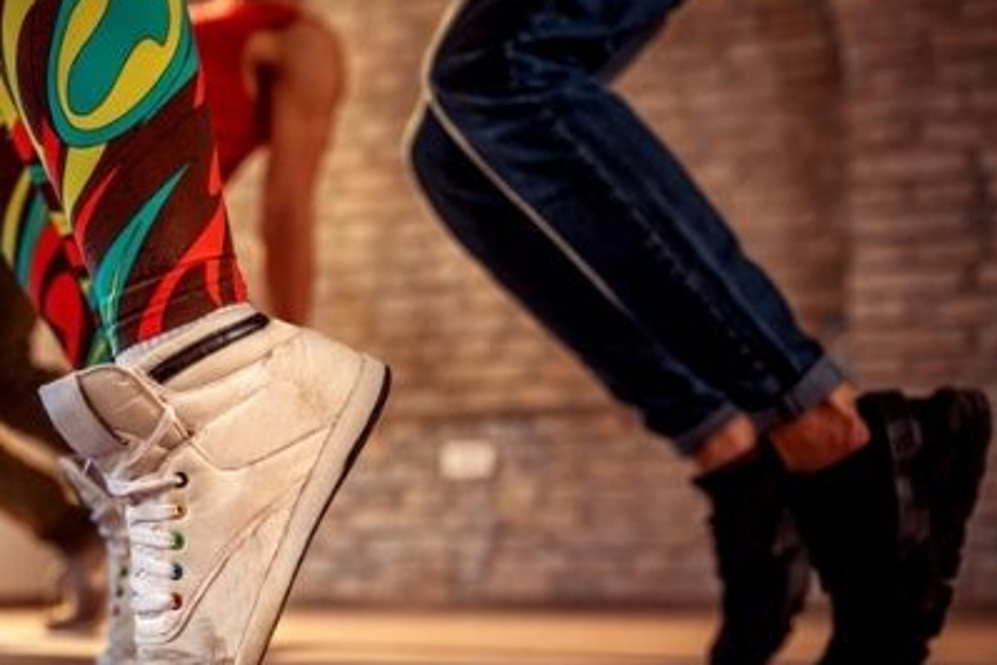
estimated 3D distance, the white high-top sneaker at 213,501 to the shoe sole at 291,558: 5 cm
